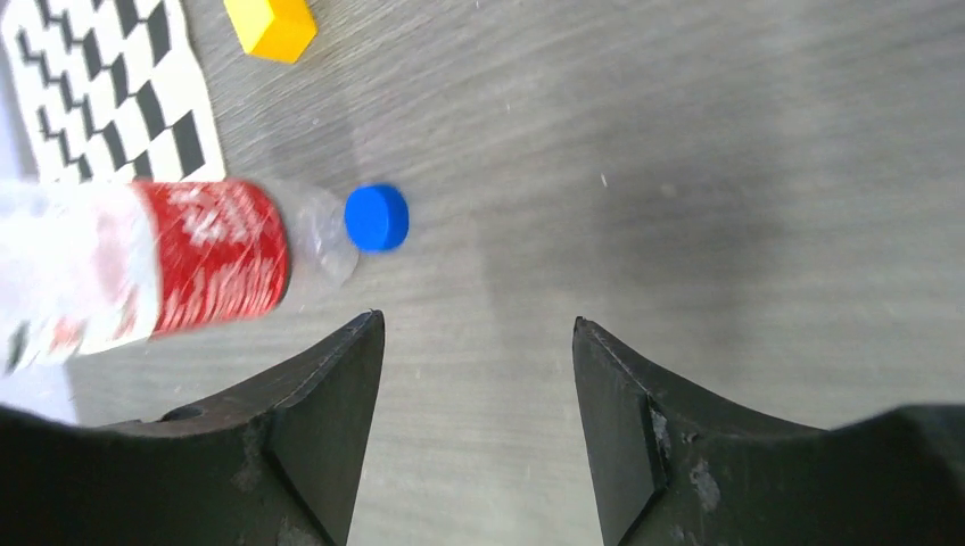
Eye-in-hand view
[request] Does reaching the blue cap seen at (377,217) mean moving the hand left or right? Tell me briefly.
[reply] For the blue cap seen at (377,217), it's left.
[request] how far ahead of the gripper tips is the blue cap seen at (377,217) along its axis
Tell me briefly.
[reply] Something like 2.8 inches.
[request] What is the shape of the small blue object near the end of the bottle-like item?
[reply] A short, round cylinder.
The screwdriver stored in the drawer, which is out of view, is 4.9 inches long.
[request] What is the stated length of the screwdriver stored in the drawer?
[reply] The screwdriver is stated to be 4.9 inches long.
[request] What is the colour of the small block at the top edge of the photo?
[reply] The small block is yellow.
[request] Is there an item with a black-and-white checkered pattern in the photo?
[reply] Yes, a black-and-white checkered item is visible in the upper left.
